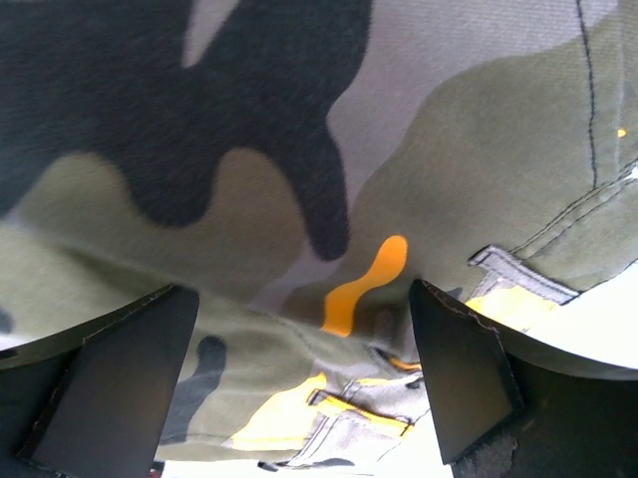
**Question:** For my depth test, please say which of point (186,48) and the trousers at (298,199) is the farther object.
A: the trousers at (298,199)
B: point (186,48)
**Answer:** A: the trousers at (298,199)

**Question:** Which one is deeper in the image, point (139,455) or point (200,316)?
A: point (200,316)
B: point (139,455)
**Answer:** A: point (200,316)

**Question:** Looking at this photo, what's the depth of point (372,128)?
A: 0.104 m
B: 0.188 m
C: 0.058 m
D: 0.340 m
**Answer:** A: 0.104 m

**Question:** Work out which of point (416,263) and point (233,58) is closer to the camera.
A: point (416,263)
B: point (233,58)
**Answer:** B: point (233,58)

**Question:** Measure how far point (309,392) and the trousers at (298,199) are from each other.
A: 0.120 m
B: 0.032 m
C: 0.062 m
D: 0.232 m
**Answer:** A: 0.120 m

**Question:** Give the 3D distance separating point (233,58) and point (372,128).
A: 0.021 m
B: 0.011 m
C: 0.039 m
D: 0.006 m
**Answer:** C: 0.039 m

**Question:** Camera-to-point (309,392) range?
A: 0.536 m
B: 0.324 m
C: 0.196 m
**Answer:** C: 0.196 m

